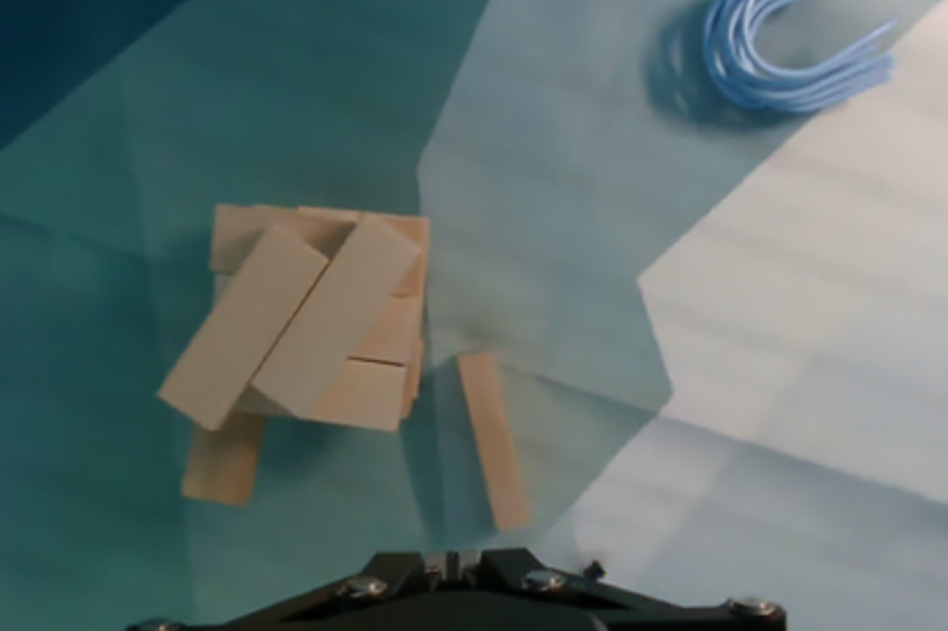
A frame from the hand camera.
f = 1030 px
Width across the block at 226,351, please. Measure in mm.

Close to 24 mm.

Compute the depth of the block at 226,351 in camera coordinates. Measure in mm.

Approximately 369 mm.

